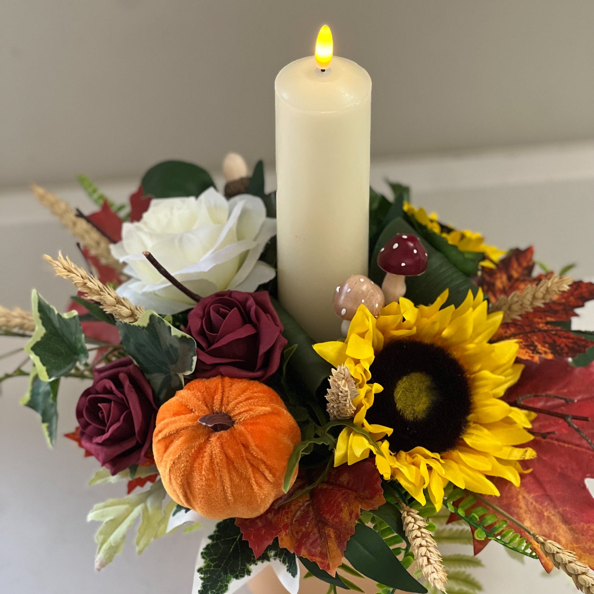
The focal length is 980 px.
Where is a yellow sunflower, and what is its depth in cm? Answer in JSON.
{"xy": [433, 396], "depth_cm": 52.8}
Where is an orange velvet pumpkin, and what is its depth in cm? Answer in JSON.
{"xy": [224, 447], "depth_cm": 48.2}
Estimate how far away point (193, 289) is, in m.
0.577
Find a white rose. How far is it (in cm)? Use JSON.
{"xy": [195, 248], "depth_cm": 56.6}
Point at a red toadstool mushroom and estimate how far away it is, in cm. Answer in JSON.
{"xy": [401, 264], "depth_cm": 52.0}
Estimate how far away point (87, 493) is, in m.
0.727
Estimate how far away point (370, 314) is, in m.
0.510
